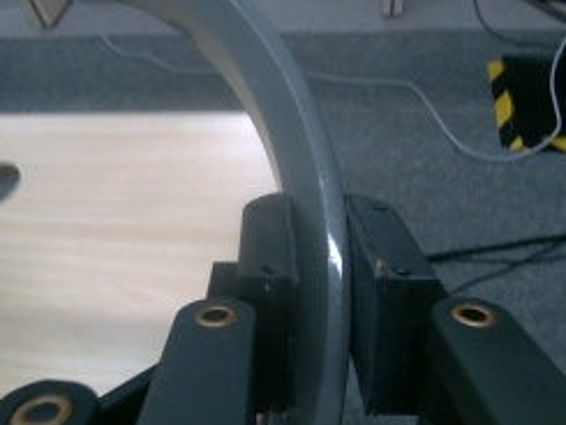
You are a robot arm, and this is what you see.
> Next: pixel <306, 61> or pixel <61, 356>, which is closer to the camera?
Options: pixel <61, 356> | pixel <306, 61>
pixel <61, 356>
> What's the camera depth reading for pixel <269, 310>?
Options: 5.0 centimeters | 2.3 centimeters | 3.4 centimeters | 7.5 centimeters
7.5 centimeters
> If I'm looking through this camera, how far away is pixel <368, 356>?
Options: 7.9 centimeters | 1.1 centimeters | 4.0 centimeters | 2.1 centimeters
7.9 centimeters
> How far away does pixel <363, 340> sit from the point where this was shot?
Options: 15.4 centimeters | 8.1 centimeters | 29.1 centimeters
8.1 centimeters
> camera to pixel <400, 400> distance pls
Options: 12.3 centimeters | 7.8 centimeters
7.8 centimeters
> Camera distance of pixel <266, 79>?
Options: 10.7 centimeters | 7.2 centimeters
10.7 centimeters
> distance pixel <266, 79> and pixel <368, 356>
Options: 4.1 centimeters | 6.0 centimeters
6.0 centimeters
